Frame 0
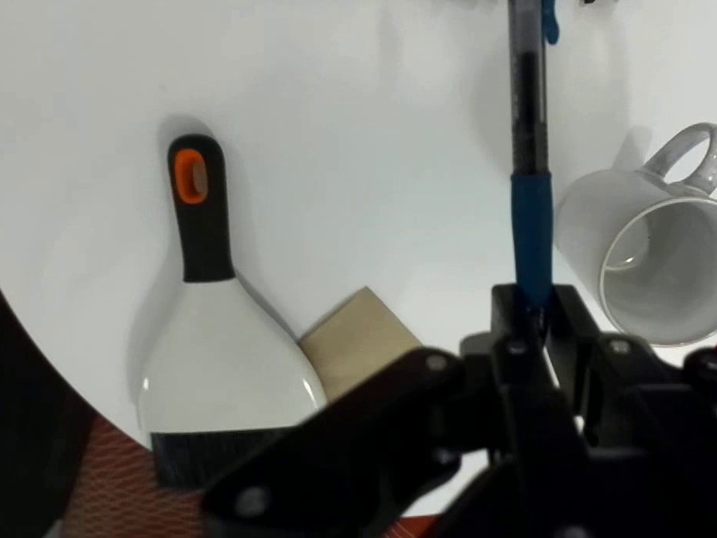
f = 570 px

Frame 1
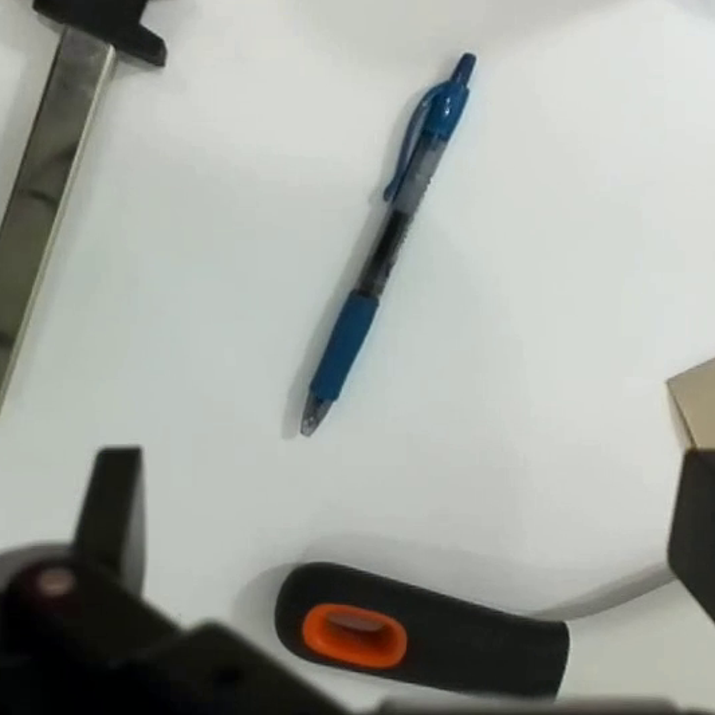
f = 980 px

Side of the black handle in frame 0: left.
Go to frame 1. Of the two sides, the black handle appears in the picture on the right.
